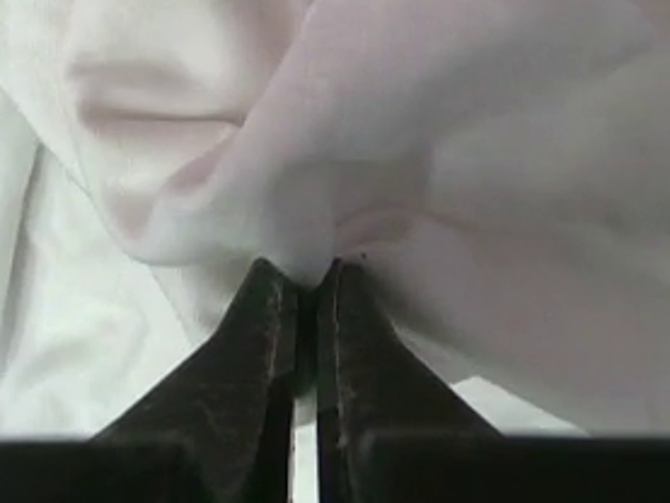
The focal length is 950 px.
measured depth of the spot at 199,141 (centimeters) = 15.2
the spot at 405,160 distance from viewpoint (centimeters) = 15.0
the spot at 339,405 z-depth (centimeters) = 9.0
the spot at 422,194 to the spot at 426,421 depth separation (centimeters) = 6.9
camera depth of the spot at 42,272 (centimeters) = 29.2
